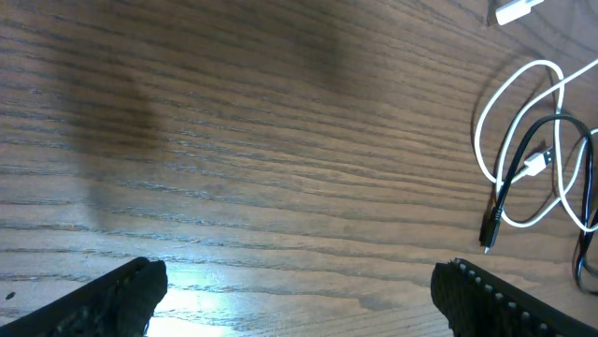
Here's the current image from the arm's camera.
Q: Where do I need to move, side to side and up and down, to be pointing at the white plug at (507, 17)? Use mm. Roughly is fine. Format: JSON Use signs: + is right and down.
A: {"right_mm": 137, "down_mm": -75}
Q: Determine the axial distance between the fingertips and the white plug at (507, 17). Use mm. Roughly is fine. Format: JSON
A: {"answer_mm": 152}
